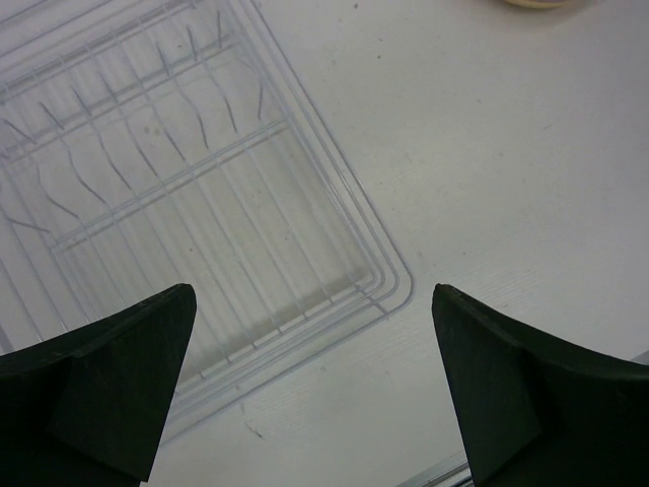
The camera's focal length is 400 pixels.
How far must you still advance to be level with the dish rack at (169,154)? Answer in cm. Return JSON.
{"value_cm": 26.3}
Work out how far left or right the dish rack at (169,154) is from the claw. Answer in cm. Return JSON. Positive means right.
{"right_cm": -16.2}
